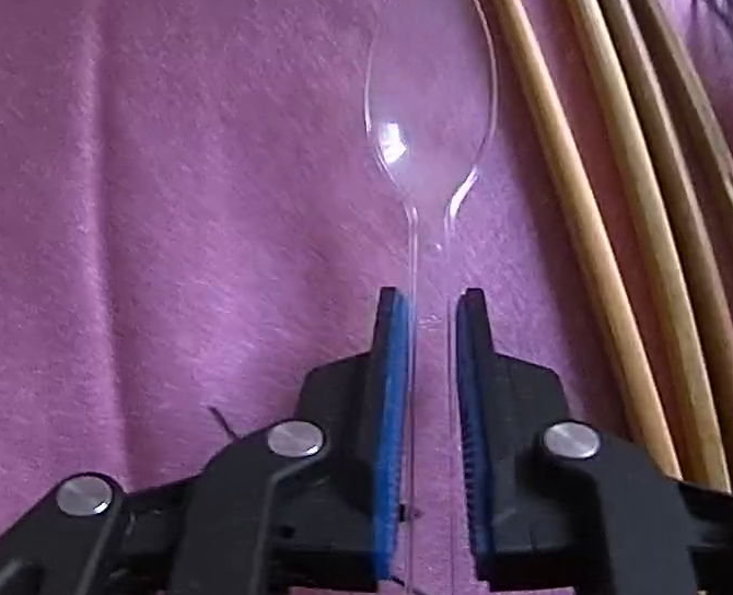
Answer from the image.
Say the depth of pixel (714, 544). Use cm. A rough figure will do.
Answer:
about 7cm
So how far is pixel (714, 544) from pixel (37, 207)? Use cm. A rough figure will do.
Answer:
about 15cm
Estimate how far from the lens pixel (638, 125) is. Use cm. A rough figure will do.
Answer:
about 14cm
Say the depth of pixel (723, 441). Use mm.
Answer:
about 133mm
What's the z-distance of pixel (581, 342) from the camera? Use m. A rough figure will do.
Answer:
about 0.14m
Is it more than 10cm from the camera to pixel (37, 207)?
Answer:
yes
